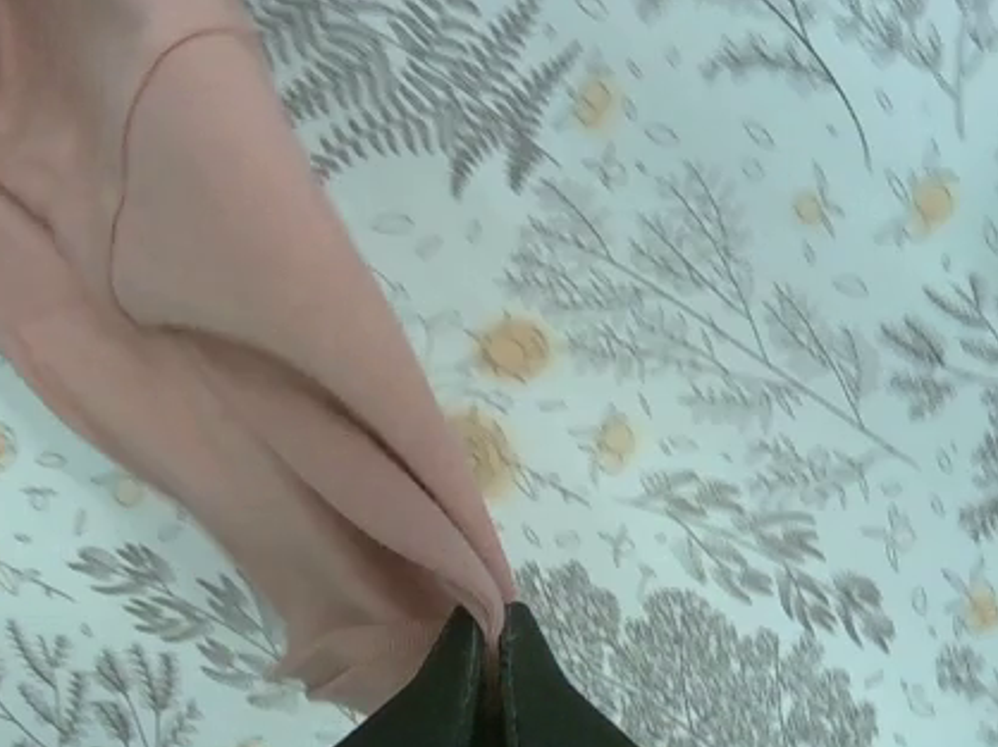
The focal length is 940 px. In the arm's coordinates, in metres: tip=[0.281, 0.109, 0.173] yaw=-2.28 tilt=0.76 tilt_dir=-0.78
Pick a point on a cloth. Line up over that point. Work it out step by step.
Cloth: pixel (37, 139)
Spot straight below the gripper: (466, 504)
Gap right in the image ~ -0.124 m
Gap up in the image ~ 0.109 m
Image right, in the arm's axes = (cos(yaw), sin(yaw)) = (cos(-2.28), sin(-2.28)) = (-0.651, -0.759)
Image up, in the arm's axes = (-sin(yaw), cos(yaw)) = (0.759, -0.651)
Move = gap right * image right + gap up * image up = -0.124 * (-0.651, -0.759) + 0.109 * (0.759, -0.651) = (0.163, 0.023) m
New position = tip + move = (0.281, 0.109) + (0.163, 0.023) = (0.444, 0.132) m
Length of the move = sqrt(0.163**2 + 0.023**2) = 0.165 m
Lined up already (within 0.02 m)? 0.165 >= 0.02, so no
